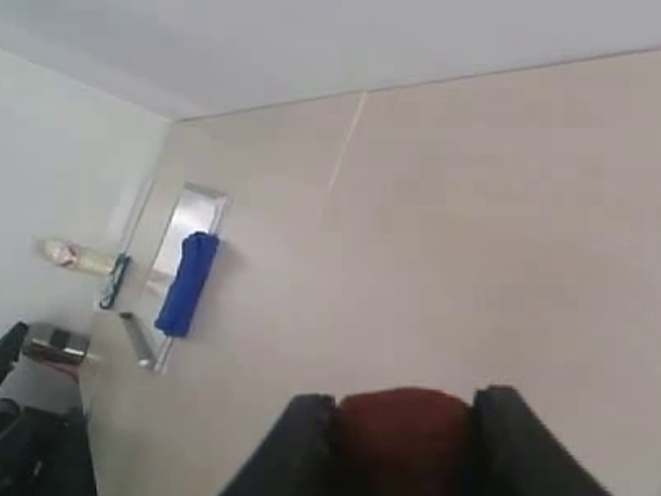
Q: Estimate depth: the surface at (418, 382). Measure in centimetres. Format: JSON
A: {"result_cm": 58.1}
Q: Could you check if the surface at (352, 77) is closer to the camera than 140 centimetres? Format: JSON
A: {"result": true}
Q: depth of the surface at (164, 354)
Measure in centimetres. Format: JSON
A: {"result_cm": 128.8}
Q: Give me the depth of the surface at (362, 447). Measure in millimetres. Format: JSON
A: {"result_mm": 105}
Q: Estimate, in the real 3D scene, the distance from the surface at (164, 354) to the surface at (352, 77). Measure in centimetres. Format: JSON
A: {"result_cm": 62.4}
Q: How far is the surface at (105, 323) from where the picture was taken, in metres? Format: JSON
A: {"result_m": 1.909}
